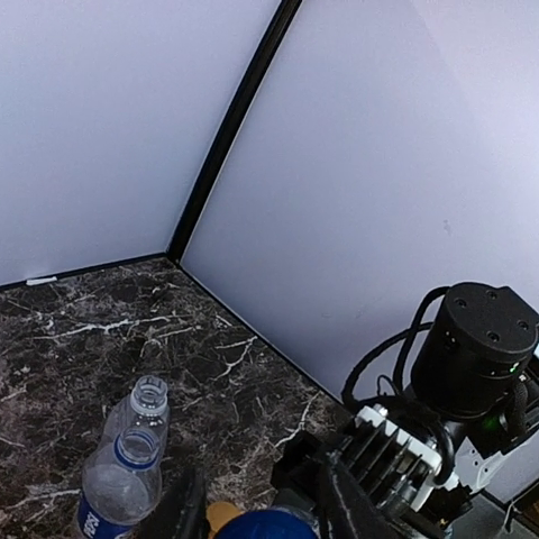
Using the camera's axis convention (x right, y down, z forward), give the vector in cm that goes from the gripper's fingertips to the bottle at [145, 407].
Answer:
(-9.4, 6.0, 20.8)
